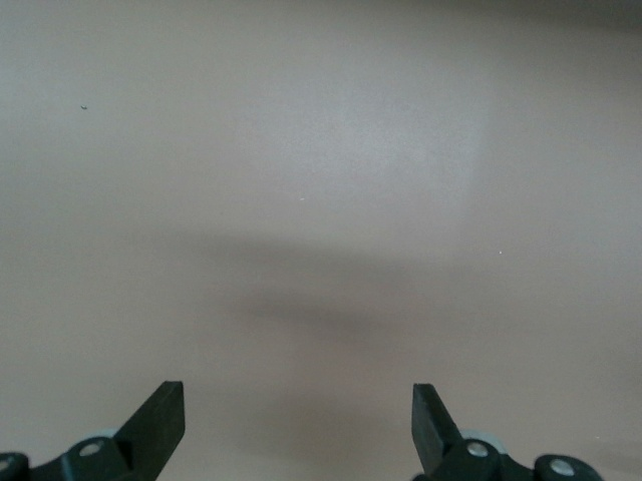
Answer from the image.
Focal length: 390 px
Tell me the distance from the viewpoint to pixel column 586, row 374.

around 53.8 centimetres

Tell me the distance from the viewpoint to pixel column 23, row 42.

around 49.4 centimetres

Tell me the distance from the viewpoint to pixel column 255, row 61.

around 48.8 centimetres

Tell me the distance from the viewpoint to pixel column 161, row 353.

around 55.5 centimetres

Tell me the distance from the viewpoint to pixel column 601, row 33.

around 46.8 centimetres

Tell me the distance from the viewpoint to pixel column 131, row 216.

around 52.5 centimetres

